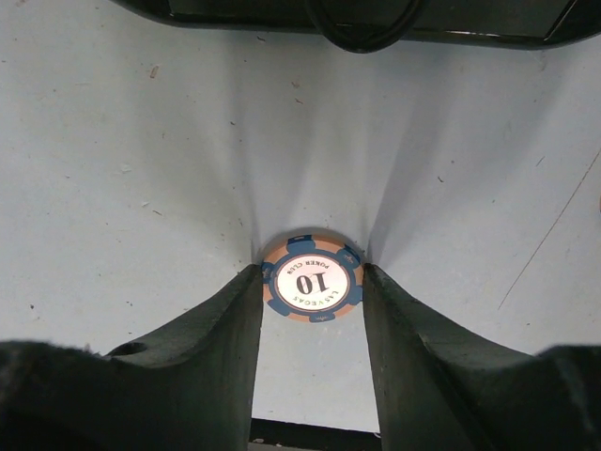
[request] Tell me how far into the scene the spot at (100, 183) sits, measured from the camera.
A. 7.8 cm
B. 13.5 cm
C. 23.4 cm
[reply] B
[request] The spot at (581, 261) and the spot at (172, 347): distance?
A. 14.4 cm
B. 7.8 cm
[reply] A
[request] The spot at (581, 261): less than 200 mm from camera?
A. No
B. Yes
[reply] B
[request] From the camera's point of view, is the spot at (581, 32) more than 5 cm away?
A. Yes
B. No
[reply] A
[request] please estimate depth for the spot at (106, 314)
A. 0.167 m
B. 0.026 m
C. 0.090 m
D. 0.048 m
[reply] A
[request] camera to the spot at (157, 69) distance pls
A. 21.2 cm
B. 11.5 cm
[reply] B
